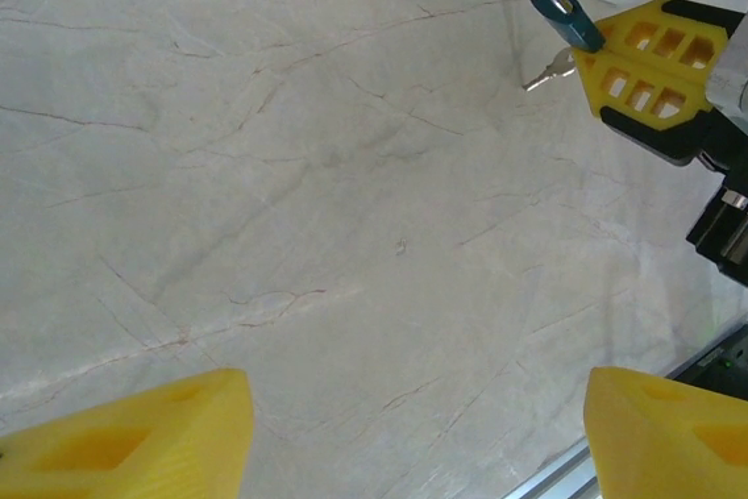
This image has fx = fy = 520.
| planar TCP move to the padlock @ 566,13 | 5.4 centimetres right and 5.1 centimetres up |
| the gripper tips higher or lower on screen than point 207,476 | higher |
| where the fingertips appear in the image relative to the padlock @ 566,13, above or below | below |
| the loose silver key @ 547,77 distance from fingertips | 19.8 centimetres |
